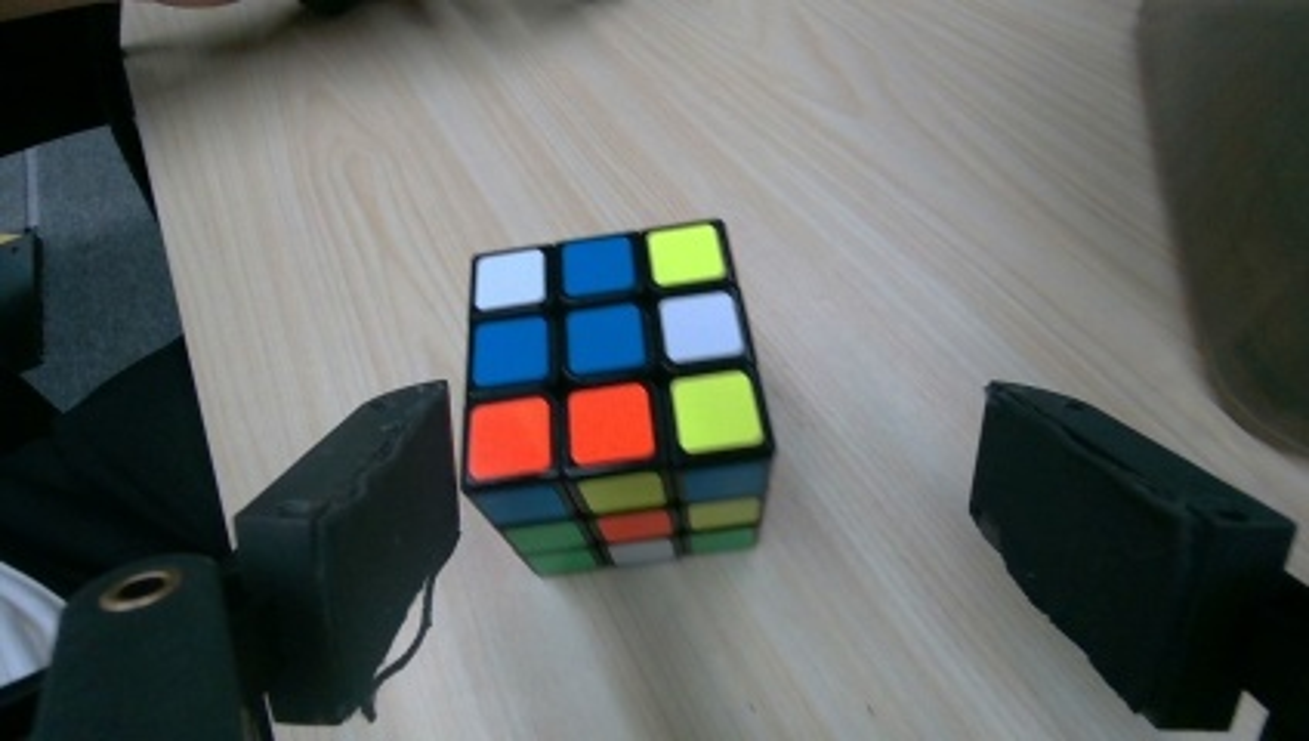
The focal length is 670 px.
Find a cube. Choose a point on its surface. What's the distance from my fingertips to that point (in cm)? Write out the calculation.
Where the fingertips would meet: pixel (706, 409), depth ≈ 11.2 cm
Cube: pixel (615, 396), depth ≈ 12.6 cm
Ahead = object depth - fingertip depth = 12.6 - 11.2 = 1.4 cm
Right of the fingertips ≈ -1.6 cm
Down from the fingertips ≈ -0.2 cm
Distance = √(ahead² + right² + down²) = √(1.4² + (-1.6)² + (-0.2)²) = 2.1 cm
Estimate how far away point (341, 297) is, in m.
0.219
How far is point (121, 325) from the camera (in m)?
1.075
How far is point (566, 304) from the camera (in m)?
0.140
